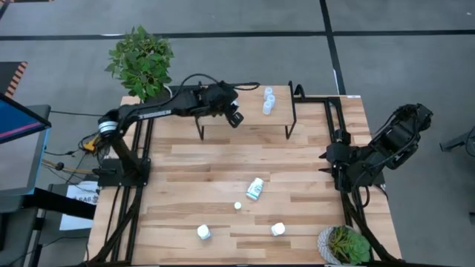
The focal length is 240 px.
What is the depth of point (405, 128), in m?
0.543
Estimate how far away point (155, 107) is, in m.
0.693
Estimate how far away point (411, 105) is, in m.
0.695
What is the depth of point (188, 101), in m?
0.717
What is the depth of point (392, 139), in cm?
54.0
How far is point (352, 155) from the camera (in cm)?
63.2
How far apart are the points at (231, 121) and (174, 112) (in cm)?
21.8
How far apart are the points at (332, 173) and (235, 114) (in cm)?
37.2
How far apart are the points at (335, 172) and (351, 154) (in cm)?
7.4
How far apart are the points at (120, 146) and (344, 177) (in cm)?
69.2
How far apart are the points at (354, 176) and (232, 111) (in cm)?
46.6
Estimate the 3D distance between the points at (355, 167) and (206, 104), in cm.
44.8
